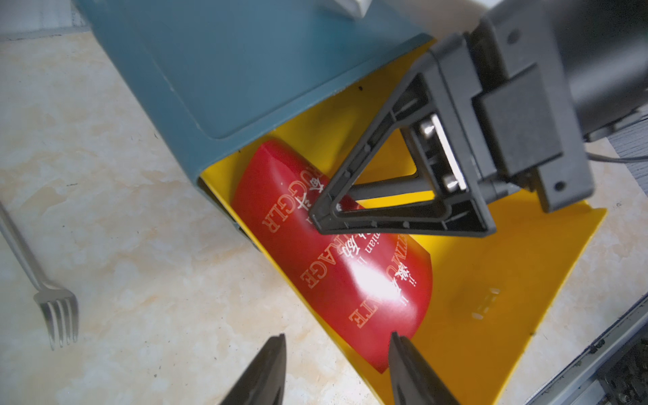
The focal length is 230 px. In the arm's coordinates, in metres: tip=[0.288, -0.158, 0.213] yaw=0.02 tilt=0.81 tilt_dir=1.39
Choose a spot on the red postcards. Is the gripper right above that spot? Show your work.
Red postcards: pixel (315, 273)
Where the gripper would land: (299, 310)
Offset right in the image ≈ -0.002 m
Offset up in the image ≈ 0.029 m
Image right, in the arm's axes = (cos(yaw), sin(yaw)) = (cos(0.02), sin(0.02)) = (1.000, 0.020)
Image up, in the arm's axes = (-sin(yaw), cos(yaw)) = (-0.020, 1.000)
Move = offset right · image right + offset up · image up = -0.002 · (1.000, 0.020) + 0.029 · (-0.020, 1.000) = (-0.003, 0.029) m
Goal = tip + move = (0.288, -0.158) + (-0.003, 0.029) = (0.285, -0.129) m
Length of the move = √((-0.003)² + 0.029²) = 0.029 m
Lined up (within 0.02 m)? 0.029 ≥ 0.02, so no
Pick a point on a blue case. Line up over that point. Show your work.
Blue case: pixel (262, 70)
Where the gripper would land: (299, 310)
Offset right in the image ≈ -0.036 m
Offset up in the image ≈ 0.112 m
Image right, in the arm's axes = (cos(yaw), sin(yaw)) = (cos(0.02), sin(0.02)) = (1.000, 0.020)
Image up, in the arm's axes = (-sin(yaw), cos(yaw)) = (-0.020, 1.000)
Move = offset right · image right + offset up · image up = -0.036 · (1.000, 0.020) + 0.112 · (-0.020, 1.000) = (-0.038, 0.111) m
Goal = tip + move = (0.288, -0.158) + (-0.038, 0.111) = (0.250, -0.047) m
Length of the move = √((-0.038)² + 0.111²) = 0.117 m
Lined up to begin with (within 0.02 m)? 0.117 ≥ 0.02, so no
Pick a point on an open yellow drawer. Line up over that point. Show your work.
Open yellow drawer: pixel (525, 280)
Where the gripper would land: (299, 310)
Offset right in the image ≈ 0.133 m
Offset up in the image ≈ 0.026 m
Image right, in the arm's axes = (cos(yaw), sin(yaw)) = (cos(0.02), sin(0.02)) = (1.000, 0.020)
Image up, in the arm's axes = (-sin(yaw), cos(yaw)) = (-0.020, 1.000)
Move = offset right · image right + offset up · image up = 0.133 · (1.000, 0.020) + 0.026 · (-0.020, 1.000) = (0.132, 0.029) m
Goal = tip + move = (0.288, -0.158) + (0.132, 0.029) = (0.420, -0.129) m
Length of the move = √(0.132² + 0.029²) = 0.135 m
Lined up to begin with (within 0.02 m)? 0.135 ≥ 0.02, so no
